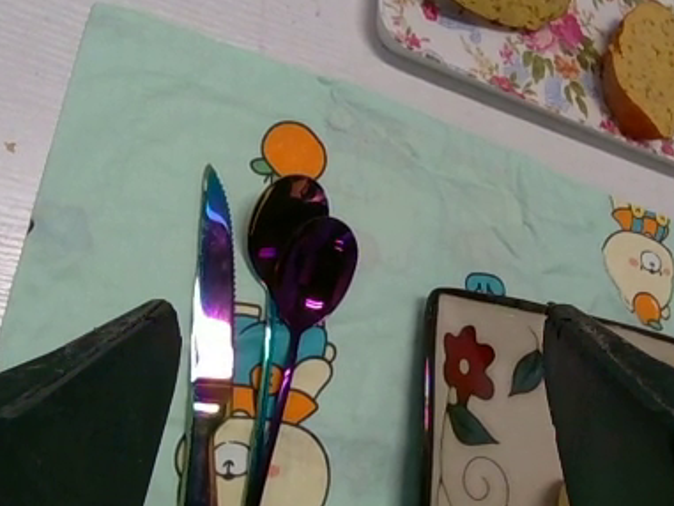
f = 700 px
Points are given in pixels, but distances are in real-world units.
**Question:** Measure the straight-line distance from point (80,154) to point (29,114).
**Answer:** 26 millimeters

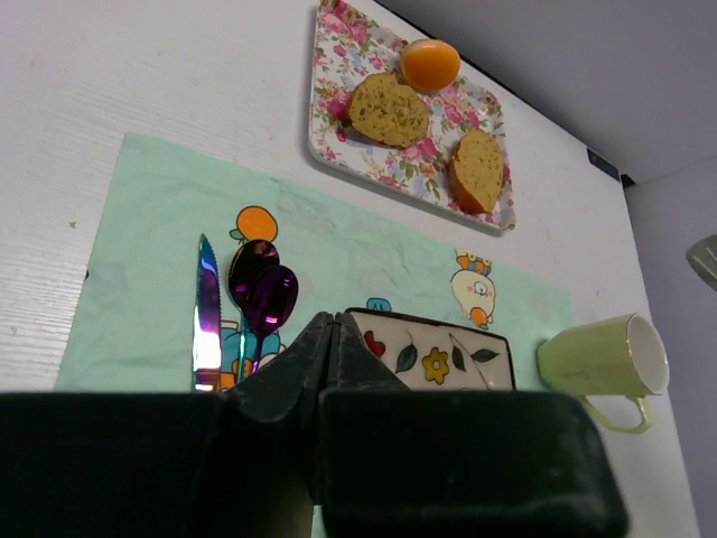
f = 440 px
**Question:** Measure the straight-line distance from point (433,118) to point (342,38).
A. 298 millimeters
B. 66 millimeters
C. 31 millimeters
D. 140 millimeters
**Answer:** D

